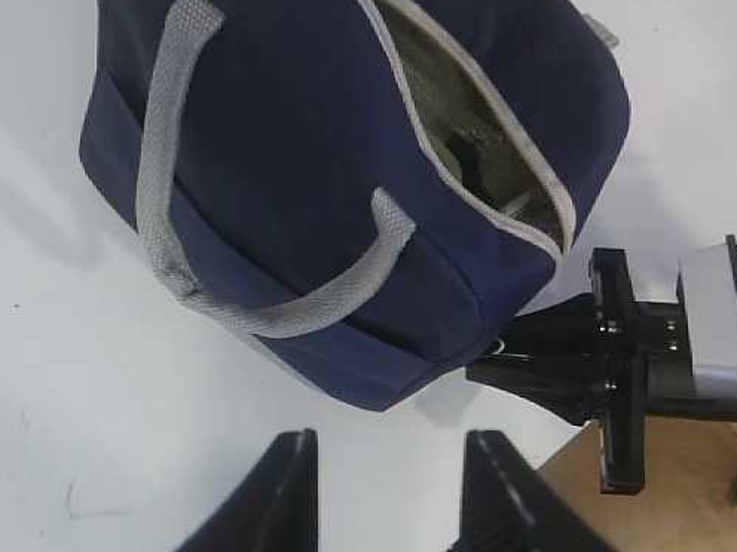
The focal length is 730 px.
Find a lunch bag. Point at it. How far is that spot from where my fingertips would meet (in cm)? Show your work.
Where the fingertips would meet: at (392, 484), depth ~ 12.0 cm
Lunch bag: at (306, 138), depth ~ 27.9 cm
Forward = object depth - fingertip depth = 27.9 - 12.0 = 15.9 cm
Right of the fingertips ~ -3.0 cm
Down from the fingertips ~ -9.1 cm
Total distance = sqrt(forward**2 + right**2 + down**2) = sqrt(15.9**2 + (-3.0)**2 + (-9.1)**2) = 18.6 cm
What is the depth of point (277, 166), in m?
0.29
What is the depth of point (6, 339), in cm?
40.6
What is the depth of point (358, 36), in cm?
29.2
